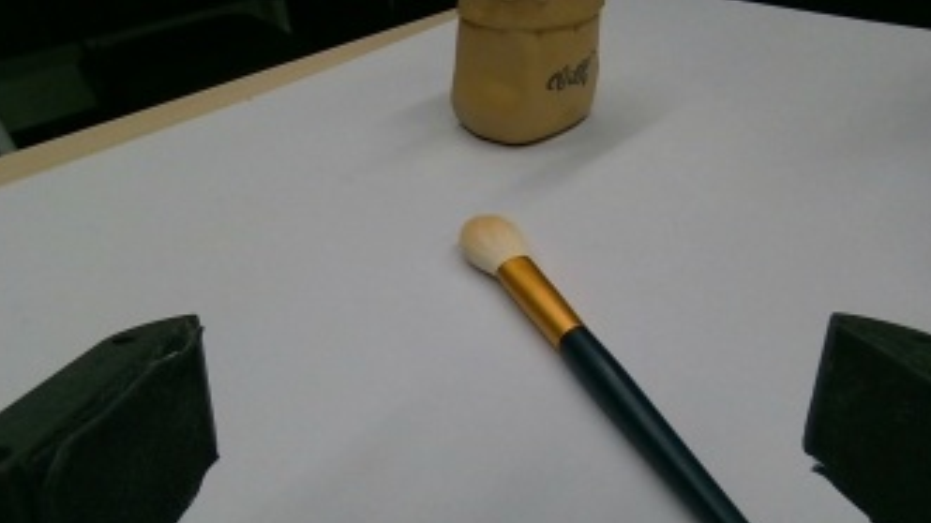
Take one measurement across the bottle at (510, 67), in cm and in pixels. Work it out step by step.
Actual span ≈ 7.7 cm
Opposite edges: (456, 63), (596, 74)
Apparent span = √((596 - 456)² + (74 - 63)²) = 140 px
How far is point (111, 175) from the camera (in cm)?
33.2
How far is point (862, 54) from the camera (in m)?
0.424
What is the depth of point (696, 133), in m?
0.340
